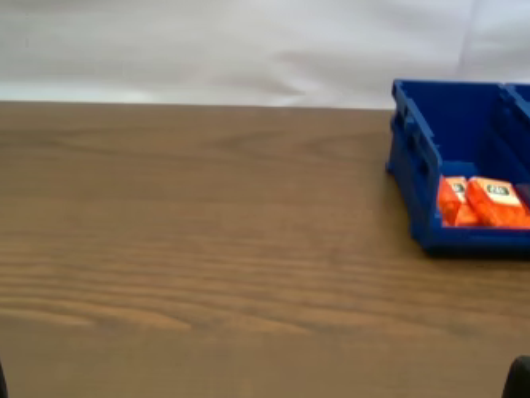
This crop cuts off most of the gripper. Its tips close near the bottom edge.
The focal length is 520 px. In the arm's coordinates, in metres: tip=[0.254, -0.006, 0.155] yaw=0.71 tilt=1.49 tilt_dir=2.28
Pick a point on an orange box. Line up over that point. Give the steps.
Orange box: at (494, 199)
Going straight down, the gripper lands: below the image
Offset right in the image ≈ 0.170 m
Offset up in the image ≈ 0.272 m
Image right, in the arm's axes = (cos(yaw), sin(yaw)) = (cos(0.71), sin(0.71)) = (0.758, 0.652)
Image up, in the arm's axes = (-sin(yaw), cos(yaw)) = (-0.652, 0.758)
Move = offset right · image right + offset up · image up = 0.170 · (0.758, 0.652) + 0.272 · (-0.652, 0.758) = (-0.048, 0.317) m
Goal = tip + move = (0.254, -0.006) + (-0.048, 0.317) = (0.206, 0.311) m
Length of the move = √((-0.048)² + 0.317²) = 0.321 m
Lined up already (within 0.02 m)? 0.321 ≥ 0.02, so no
